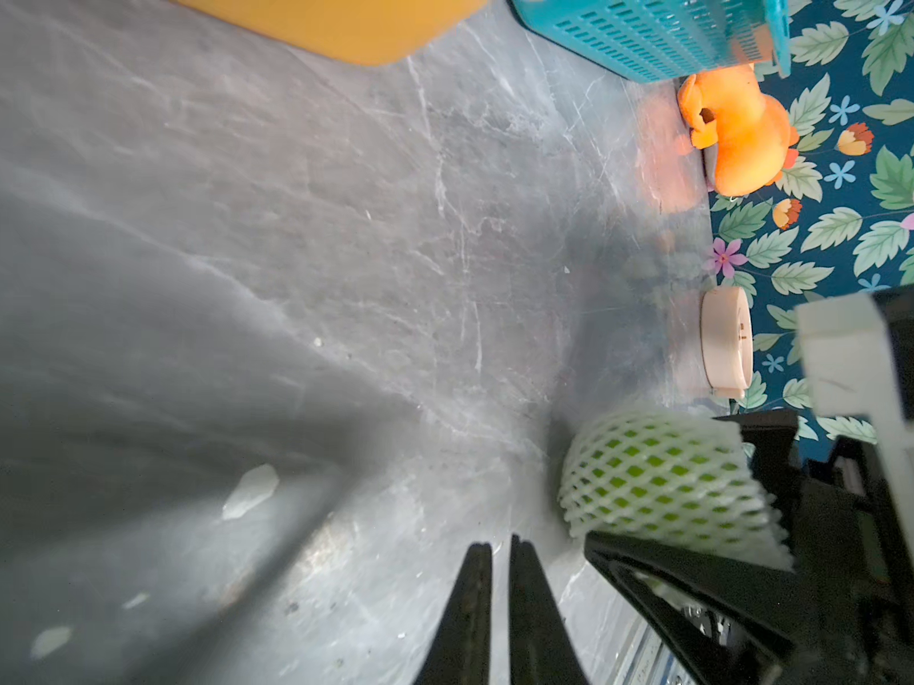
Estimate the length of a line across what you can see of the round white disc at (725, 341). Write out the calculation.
Actual size ≈ 14.4 cm
Edges: (722, 285), (730, 399)
Size in the image = √((730 − 722)² + (399 − 285)²) = 114 px
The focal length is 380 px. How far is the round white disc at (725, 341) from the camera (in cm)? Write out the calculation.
Distance from the camera = focal length × actual size / size in the image = 380 × 14.4 / 114 = 48.0 cm
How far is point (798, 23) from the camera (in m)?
0.521
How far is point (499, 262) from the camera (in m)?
0.174
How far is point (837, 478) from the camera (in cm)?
15.5
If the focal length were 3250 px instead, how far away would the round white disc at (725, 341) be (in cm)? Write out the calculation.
Distance from the camera = focal length × actual size / size in the image = 3250 × 14.4 / 114 = 410.5 cm
